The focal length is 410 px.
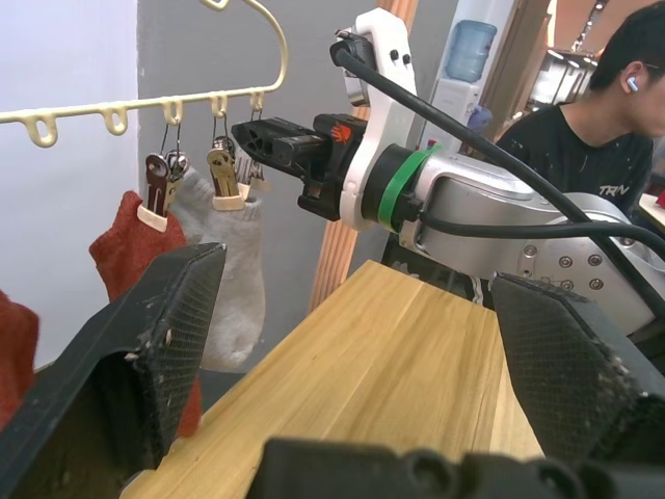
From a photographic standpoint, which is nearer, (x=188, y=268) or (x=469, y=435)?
(x=188, y=268)

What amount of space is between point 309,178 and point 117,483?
191mm

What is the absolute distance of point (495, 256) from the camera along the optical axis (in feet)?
0.669

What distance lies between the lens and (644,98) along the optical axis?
0.781 meters

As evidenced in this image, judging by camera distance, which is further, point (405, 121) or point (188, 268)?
point (405, 121)

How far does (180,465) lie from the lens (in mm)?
338

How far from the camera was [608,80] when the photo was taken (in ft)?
2.692

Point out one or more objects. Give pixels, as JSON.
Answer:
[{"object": "grey sock", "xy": [231, 273]}]

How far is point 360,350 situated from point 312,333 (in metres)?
0.067

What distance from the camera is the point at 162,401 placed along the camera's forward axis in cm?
6.7

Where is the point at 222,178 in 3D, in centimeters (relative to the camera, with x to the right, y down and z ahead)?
(-6.5, -4.2, 24.9)

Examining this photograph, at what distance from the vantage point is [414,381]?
482mm

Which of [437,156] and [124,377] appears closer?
[124,377]

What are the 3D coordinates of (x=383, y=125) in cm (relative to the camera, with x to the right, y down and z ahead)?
(2.8, -6.3, 21.1)

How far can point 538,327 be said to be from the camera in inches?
3.33

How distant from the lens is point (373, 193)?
0.213m

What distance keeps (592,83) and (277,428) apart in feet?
3.039

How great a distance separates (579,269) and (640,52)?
827mm
